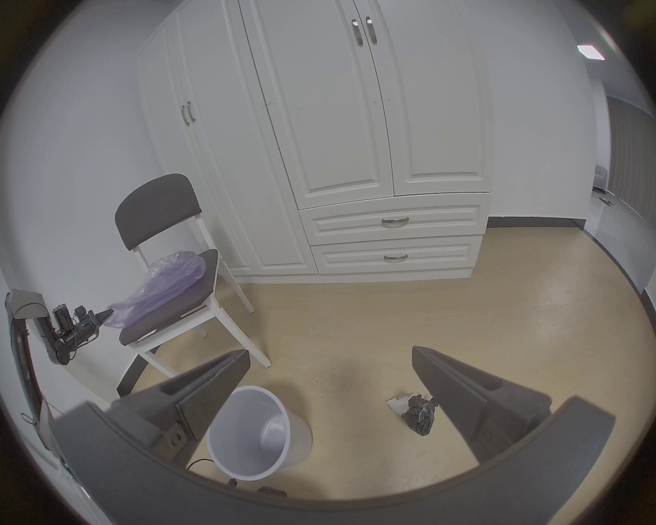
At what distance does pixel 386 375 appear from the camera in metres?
0.53

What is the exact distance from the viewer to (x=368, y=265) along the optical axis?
2.792ft

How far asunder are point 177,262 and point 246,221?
0.42 metres

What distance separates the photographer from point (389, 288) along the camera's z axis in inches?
33.97

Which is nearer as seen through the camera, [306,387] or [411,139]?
[411,139]

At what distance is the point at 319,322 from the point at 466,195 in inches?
31.97

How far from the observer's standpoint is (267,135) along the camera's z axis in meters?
0.57

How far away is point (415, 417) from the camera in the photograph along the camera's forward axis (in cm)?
30.5

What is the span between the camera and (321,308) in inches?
33.99

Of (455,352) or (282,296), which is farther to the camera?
(282,296)

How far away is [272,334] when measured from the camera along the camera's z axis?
31.10 inches

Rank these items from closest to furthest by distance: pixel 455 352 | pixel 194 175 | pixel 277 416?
pixel 277 416, pixel 455 352, pixel 194 175

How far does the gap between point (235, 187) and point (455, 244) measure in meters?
1.03

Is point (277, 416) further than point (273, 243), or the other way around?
point (273, 243)

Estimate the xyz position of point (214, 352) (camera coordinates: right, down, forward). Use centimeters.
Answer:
(-58.1, 45.3, 74.8)

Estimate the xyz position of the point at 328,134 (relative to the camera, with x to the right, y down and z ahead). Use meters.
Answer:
(0.003, -0.448, 0.537)

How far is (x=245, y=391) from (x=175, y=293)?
1.064 feet

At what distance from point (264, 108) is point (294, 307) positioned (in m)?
0.90

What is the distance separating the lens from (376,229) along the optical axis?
71.9 cm

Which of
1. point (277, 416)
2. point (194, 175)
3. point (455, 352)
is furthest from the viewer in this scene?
point (194, 175)

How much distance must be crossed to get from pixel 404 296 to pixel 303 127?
82.6 cm

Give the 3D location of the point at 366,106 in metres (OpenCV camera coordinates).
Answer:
(0.125, -0.510, 0.455)

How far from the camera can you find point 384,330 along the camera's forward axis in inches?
26.87
